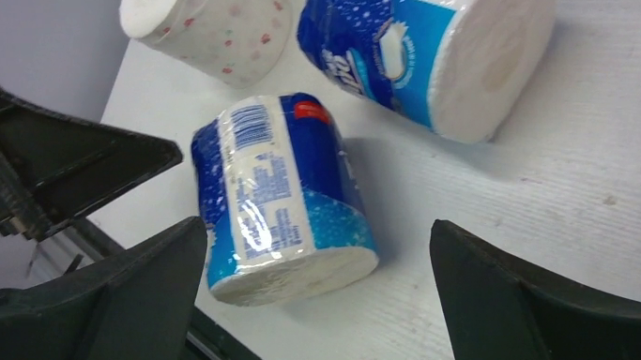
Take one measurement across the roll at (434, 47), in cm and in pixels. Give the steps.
Actual size ≈ 14.7 cm
Endpoints: (300, 47), (545, 47)
Size in pixels = 545 - 300 = 245 px
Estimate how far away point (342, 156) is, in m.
0.261
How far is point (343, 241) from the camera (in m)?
0.223
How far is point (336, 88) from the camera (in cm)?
34.8
